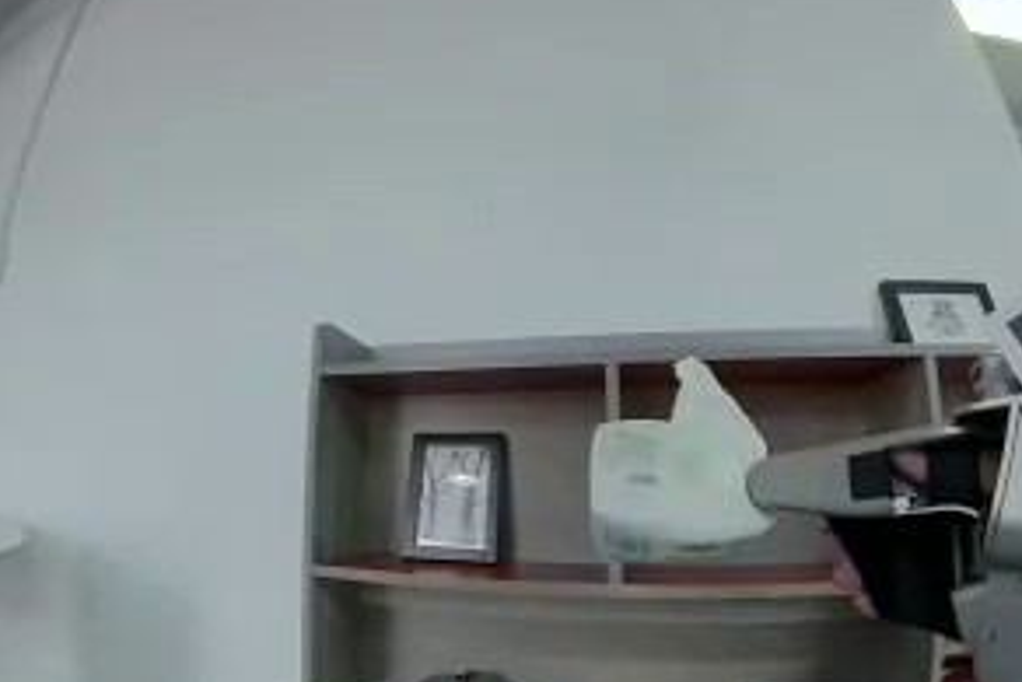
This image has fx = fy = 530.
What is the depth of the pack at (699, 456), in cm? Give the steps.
Physical size ≈ 9.5 cm
Edges: (589, 467), (763, 450)
Apparent size = √((763 − 589)² + (467 − 450)²) = 175 px
Distance = focal length × physical size / apparent size = 530 × 9.5 / 175 = 28.8 cm
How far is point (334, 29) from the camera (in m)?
0.828
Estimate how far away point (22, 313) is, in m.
0.954
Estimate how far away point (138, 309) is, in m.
0.842
